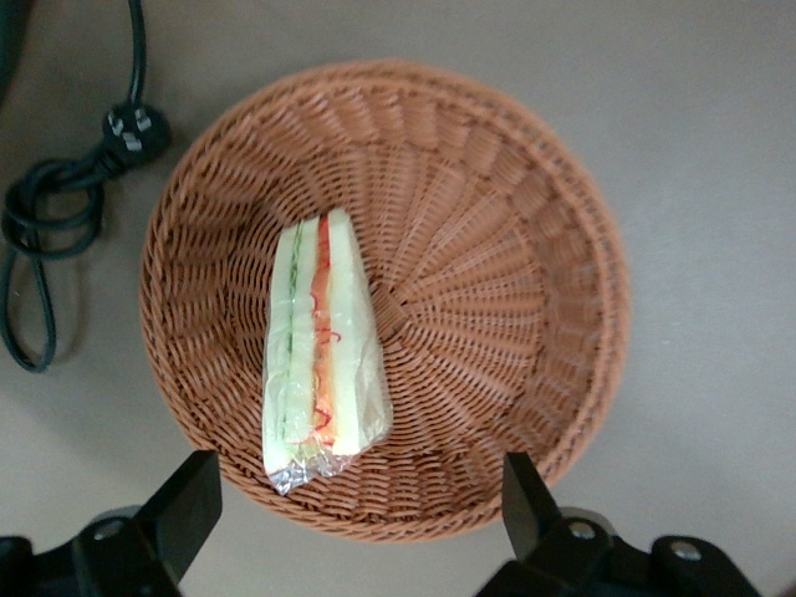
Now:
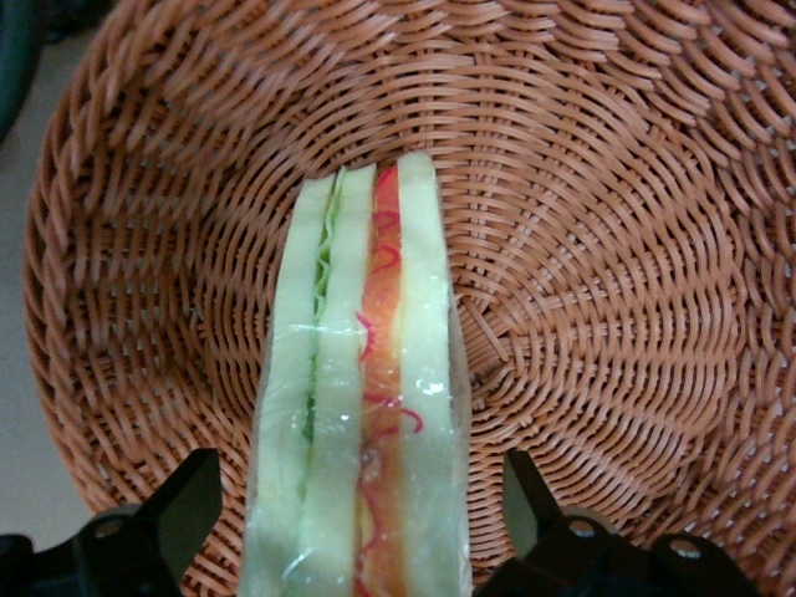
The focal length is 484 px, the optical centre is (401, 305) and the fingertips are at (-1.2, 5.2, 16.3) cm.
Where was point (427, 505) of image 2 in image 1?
[344, 369]
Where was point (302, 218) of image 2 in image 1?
[282, 250]
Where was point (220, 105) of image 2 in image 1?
[235, 193]
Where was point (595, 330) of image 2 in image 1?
[453, 294]
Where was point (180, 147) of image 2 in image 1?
[215, 218]
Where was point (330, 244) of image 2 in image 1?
[296, 261]
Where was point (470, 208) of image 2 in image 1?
[375, 234]
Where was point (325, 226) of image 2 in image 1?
[293, 253]
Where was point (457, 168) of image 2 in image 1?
[364, 213]
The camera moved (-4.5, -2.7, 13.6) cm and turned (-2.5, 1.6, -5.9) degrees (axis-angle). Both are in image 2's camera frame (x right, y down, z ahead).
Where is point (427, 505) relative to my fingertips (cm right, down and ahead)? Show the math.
Same point in image 1: (344, 369)
Lens distortion: small
Without the rotation = (344, 369) rotated by (2.5, -1.6, 5.9) degrees = (325, 341)
Parallax in y = 341 - 505 = -164 px
Pixels from centre = 341 - 305 = 36 px
Depth = (focal length · move down - pixels from centre · move ahead) / parallax = (484 · (-2.7) - 36 · 13.6) / (-164) = (-1306.8 - 489.6) / (-164) = -1796.4 / (-164) = 11.0 cm
Right of the camera = (x - centre x) · depth / focal length = (427 - 401) · 11.0 / 484 = 0.6 cm
Down from the camera = (y - centre y) · depth / focal length = (505 - 305) · 11.0 / 484 = 4.5 cm
Offset = (right, down, depth) - fingertips = (0.6, 4.5, 11.0) - (-1.2, 5.2, 16.3) = (1.8, -0.7, -5.3) cm
Between the fingers? no
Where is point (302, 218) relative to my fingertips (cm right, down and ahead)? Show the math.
Same point in image 1: (282, 250)
Lens distortion: small
Without the rotation = (282, 250) rotated by (2.5, -1.6, 5.9) degrees = (274, 215)
Parallax in x = 274 - 302 = -28 px
Pixels from centre = 274 - 401 = -127 px
Depth = (focal length · move right - pixels from centre · move ahead) / parallax = (484 · (-4.5) - (-127) · 13.6) / (-28) = (-2178 - (-1727.2)) / (-28) = -450.8 / (-28) = 16.1 cm
Right of the camera = (x - centre x) · depth / focal length = (302 - 401) · 16.1 / 484 = -3.3 cm
Down from the camera = (y - centre y) · depth / focal length = (218 - 305) · 16.1 / 484 = -2.9 cm
Offset = (right, down, depth) - fingertips = (-3.3, -2.9, 16.1) - (-1.2, 5.2, 16.3) = (-2.1, -8.1, -0.2) cm
Between the fingers? no
